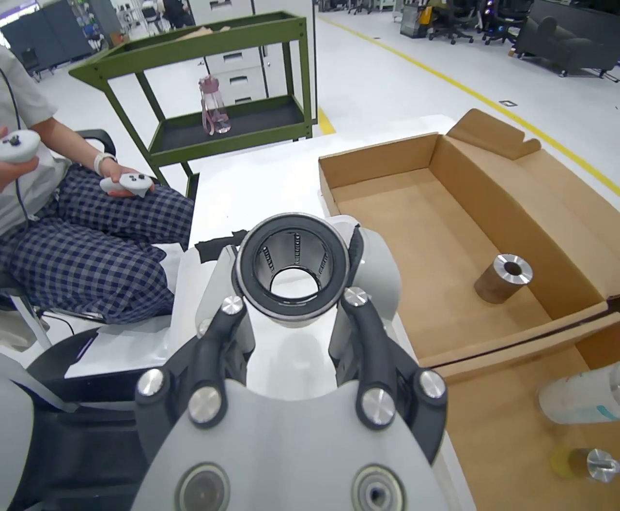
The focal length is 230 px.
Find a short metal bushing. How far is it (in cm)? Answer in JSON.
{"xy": [504, 278], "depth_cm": 22.7}
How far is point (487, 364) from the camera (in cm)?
17.5
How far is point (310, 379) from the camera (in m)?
0.251
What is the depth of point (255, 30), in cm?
65.0
